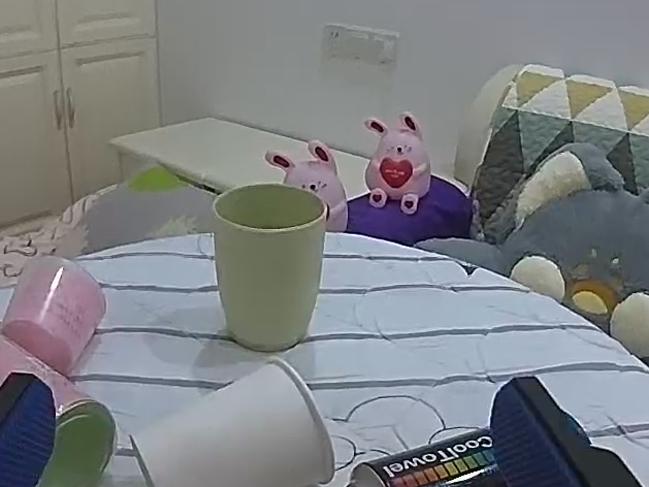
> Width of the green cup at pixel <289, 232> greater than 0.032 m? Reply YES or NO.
YES
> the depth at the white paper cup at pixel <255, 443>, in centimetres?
Around 28.8 cm
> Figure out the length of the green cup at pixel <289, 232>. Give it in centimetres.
Around 12.1 cm
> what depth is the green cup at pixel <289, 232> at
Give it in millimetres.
Around 407 mm
